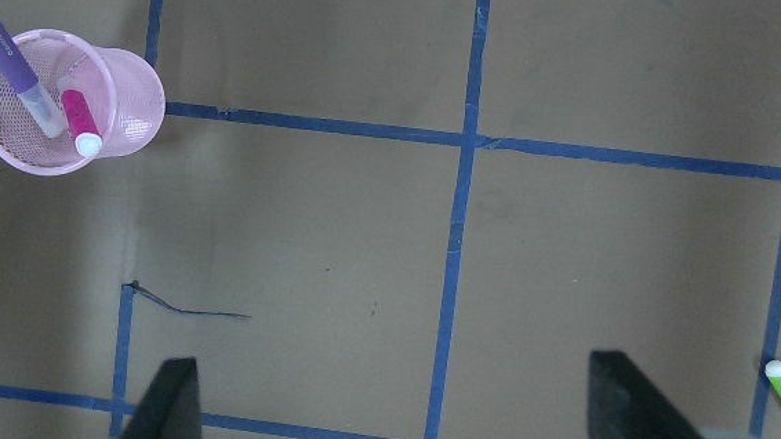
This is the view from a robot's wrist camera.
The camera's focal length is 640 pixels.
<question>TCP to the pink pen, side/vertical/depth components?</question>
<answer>6.6 inches left, 1.5 inches up and 9.1 inches forward in the gripper frame.</answer>
